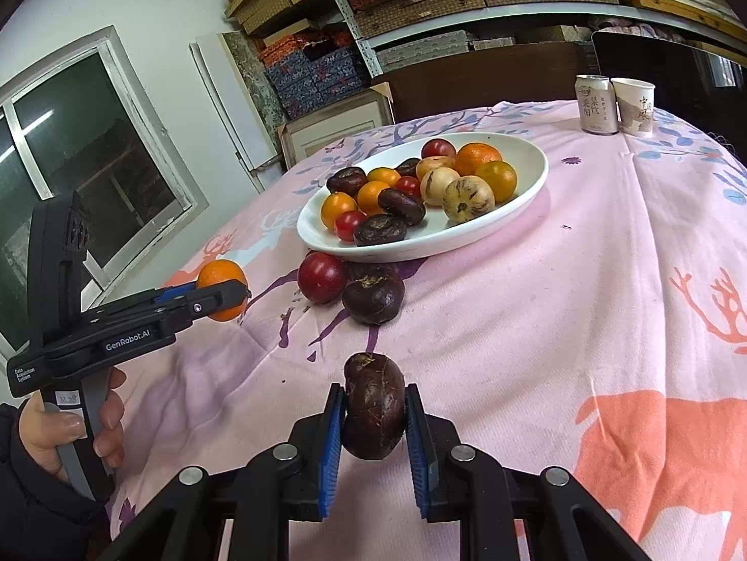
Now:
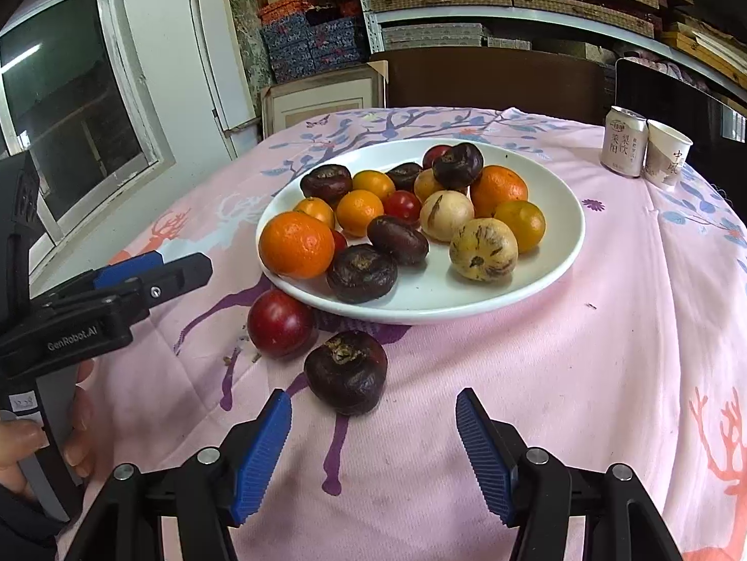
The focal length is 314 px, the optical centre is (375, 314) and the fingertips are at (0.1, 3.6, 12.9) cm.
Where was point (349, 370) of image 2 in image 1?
[374, 288]
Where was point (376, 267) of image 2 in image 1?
[390, 225]
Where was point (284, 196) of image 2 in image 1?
[315, 200]
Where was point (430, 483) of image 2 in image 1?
[444, 358]
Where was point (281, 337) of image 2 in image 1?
[323, 282]
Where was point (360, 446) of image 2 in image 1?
[388, 344]
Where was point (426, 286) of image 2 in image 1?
[428, 231]
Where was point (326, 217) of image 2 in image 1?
[350, 205]
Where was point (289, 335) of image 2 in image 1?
[329, 280]
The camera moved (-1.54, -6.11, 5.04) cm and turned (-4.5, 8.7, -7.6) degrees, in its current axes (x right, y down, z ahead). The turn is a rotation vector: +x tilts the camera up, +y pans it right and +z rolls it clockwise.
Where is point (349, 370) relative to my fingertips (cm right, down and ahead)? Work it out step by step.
In image 1: (374, 288)
Lens distortion: small
Without the rotation = (374, 288) rotated by (4.5, -8.7, 7.6) degrees = (331, 259)
Parallax in y = 259 - 370 = -111 px
Pixels from centre = 259 - 314 = -55 px
Depth = (focal length * move down - pixels from centre * move ahead) / parallax = (314 * (-6.11) - (-55) * 5.04) / (-111) = (-1918.54 - (-277.2)) / (-111) = -1641.34 / (-111) = 14.8 cm
Right of the camera = (x - centre x) * depth / focal length = (349 - 375) * 14.8 / 314 = -1.2 cm
Down from the camera = (y - centre y) * depth / focal length = (370 - 314) * 14.8 / 314 = 2.6 cm
Offset = (right, down, depth) - fingertips = (-1.2, 2.6, 14.8) - (0.1, 3.6, 12.9) = (-1.3, -1.0, 1.9) cm
If I closed now, would that point be between the fingertips? no
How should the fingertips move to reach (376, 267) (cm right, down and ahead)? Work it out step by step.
In image 1: (390, 225)
Lens distortion: small
Without the rotation = (390, 225) rotated by (4.5, -8.7, 7.6) degrees = (356, 197)
Parallax in y = 197 - 267 = -70 px
Pixels from centre = 197 - 314 = -117 px
Depth = (focal length * move down - pixels from centre * move ahead) / parallax = (314 * (-6.11) - (-117) * 5.04) / (-70) = (-1918.54 - (-589.68)) / (-70) = -1328.86 / (-70) = 19.0 cm
Right of the camera = (x - centre x) * depth / focal length = (376 - 375) * 19.0 / 314 = 0.1 cm
Down from the camera = (y - centre y) * depth / focal length = (267 - 314) * 19.0 / 314 = -2.8 cm
Offset = (right, down, depth) - fingertips = (0.1, -2.8, 19.0) - (0.1, 3.6, 12.9) = (0.0, -6.4, 6.1) cm
If I closed now, would that point be between the fingertips? no
